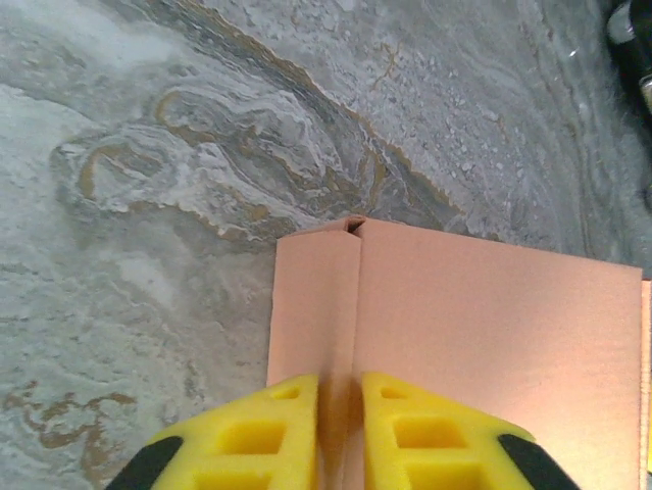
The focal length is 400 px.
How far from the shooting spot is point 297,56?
130 mm

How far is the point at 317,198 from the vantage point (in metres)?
0.134

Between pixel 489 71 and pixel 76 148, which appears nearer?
pixel 76 148

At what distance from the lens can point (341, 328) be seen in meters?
0.089

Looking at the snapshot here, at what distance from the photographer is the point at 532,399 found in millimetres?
127

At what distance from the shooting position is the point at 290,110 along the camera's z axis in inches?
5.08

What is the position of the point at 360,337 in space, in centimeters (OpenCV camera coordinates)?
(0.8, 2.2, 9.4)

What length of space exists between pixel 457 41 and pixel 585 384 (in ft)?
0.476

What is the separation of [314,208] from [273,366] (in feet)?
0.169

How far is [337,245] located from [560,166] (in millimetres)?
173

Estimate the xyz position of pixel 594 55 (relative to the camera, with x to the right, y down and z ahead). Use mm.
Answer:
(156, -110, 228)

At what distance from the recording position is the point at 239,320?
120mm

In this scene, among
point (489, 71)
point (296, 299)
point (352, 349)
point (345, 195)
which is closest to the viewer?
point (352, 349)

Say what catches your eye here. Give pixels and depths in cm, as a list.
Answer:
- paper box [490, 357]: 11.7 cm

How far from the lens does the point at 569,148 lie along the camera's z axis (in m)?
0.214

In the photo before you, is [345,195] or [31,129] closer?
[31,129]

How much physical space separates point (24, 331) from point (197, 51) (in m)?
0.085

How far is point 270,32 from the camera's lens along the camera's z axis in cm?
12.6
